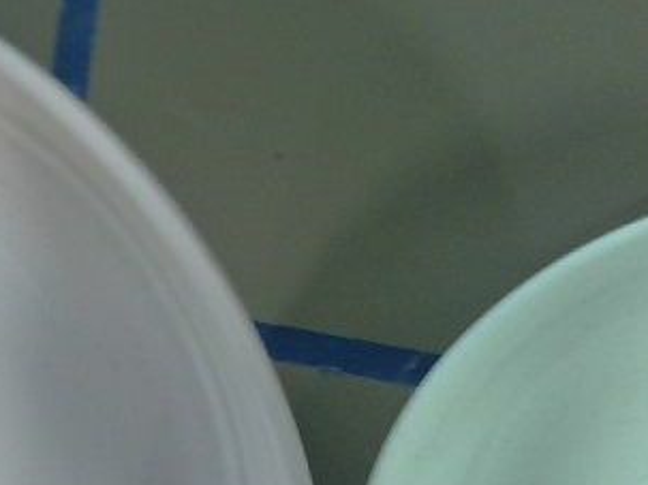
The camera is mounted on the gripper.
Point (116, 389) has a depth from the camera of 17 centimeters.
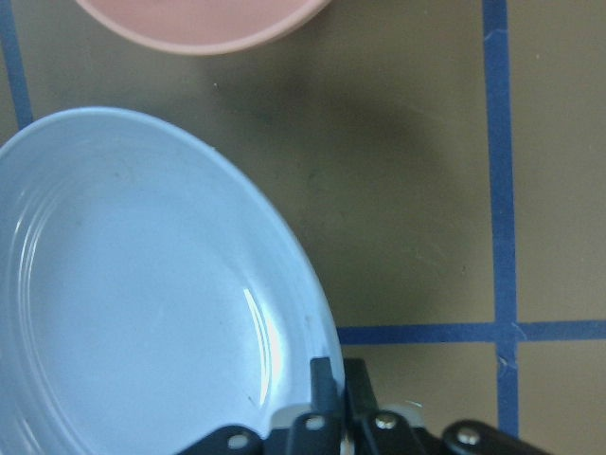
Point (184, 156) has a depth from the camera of 17 centimeters.
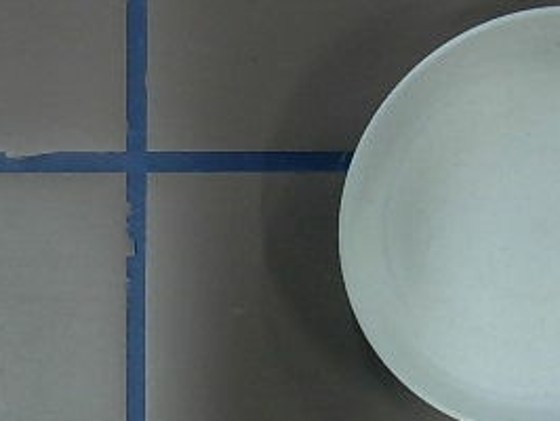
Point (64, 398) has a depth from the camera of 48 centimeters.
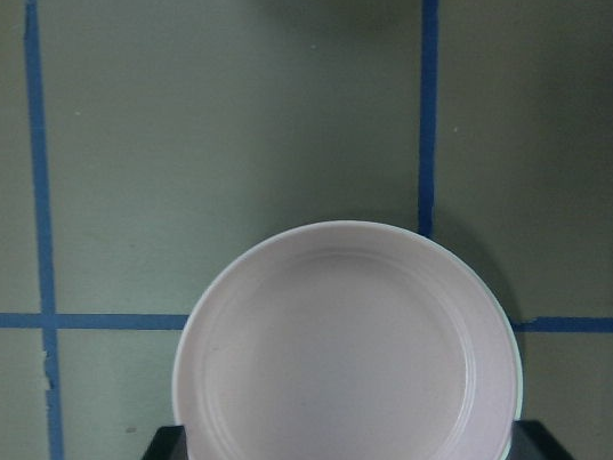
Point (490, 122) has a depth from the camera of 34 centimeters.
